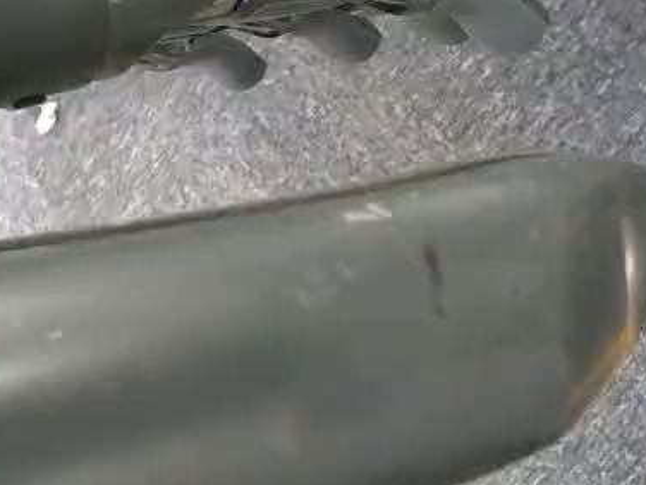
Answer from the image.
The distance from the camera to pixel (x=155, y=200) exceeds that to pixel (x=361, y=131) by 0.179 m.
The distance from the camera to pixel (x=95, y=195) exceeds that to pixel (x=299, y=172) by 0.230 m.
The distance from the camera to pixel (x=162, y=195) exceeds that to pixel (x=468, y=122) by 0.254 m.
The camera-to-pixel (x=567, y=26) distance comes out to 0.709 m.
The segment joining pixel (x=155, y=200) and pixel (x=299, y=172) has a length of 0.248 m.
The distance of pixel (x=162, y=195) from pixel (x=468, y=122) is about 0.449 m.
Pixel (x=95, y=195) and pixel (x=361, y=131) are 0.467 m apart.
